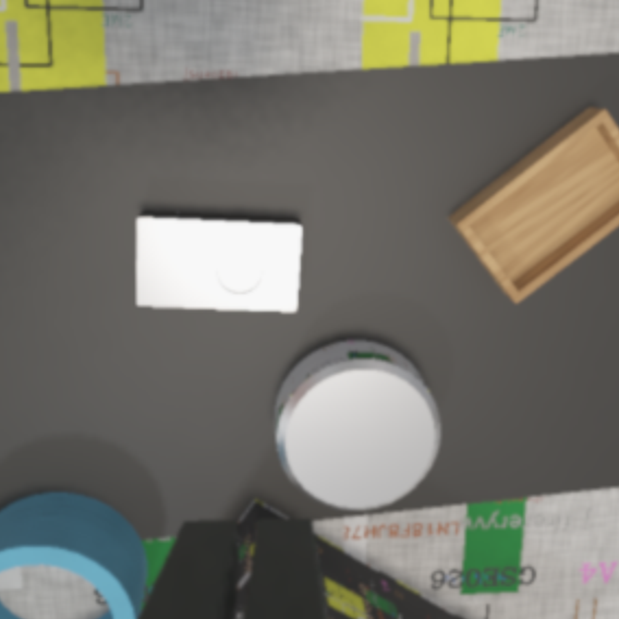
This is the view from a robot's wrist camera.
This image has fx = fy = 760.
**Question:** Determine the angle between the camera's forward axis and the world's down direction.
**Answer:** 19 deg

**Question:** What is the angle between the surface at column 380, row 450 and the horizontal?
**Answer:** 0 deg

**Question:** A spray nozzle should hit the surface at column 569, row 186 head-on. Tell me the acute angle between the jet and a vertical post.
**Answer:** 0 deg

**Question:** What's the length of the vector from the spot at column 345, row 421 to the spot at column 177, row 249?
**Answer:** 12.1 cm

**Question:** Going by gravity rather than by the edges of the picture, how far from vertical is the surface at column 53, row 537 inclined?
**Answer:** 1 deg

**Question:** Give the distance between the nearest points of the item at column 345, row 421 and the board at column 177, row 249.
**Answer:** 3.0 cm

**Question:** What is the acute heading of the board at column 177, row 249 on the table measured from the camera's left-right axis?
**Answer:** 4 deg

